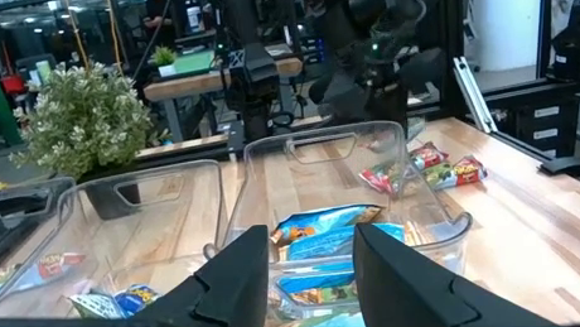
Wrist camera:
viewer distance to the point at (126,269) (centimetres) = 45.5
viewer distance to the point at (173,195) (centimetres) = 64.2
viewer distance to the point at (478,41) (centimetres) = 369.3
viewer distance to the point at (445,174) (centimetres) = 51.2
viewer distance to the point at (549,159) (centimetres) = 53.6
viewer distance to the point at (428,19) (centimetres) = 70.8
